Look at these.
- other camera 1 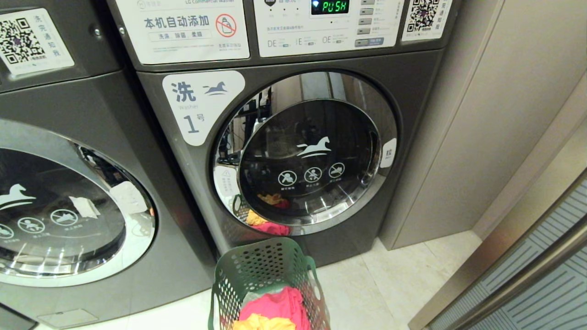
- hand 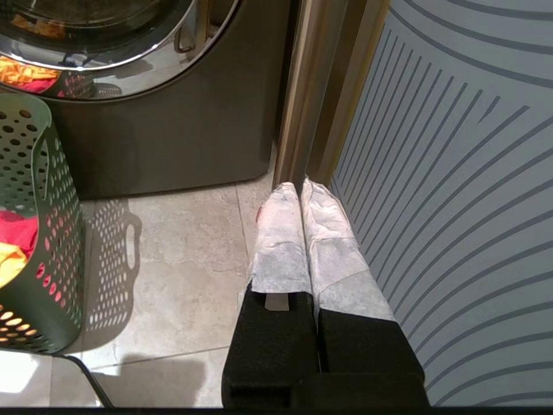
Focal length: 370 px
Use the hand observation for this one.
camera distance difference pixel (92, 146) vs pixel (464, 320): 0.52 m.
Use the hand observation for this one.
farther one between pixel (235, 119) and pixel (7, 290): Pixel (235, 119).
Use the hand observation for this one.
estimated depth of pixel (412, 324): 0.28 m.
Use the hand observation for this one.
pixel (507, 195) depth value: 0.18 m.
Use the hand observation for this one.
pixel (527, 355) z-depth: 0.18 m.
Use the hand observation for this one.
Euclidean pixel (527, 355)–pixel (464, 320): 0.04 m.
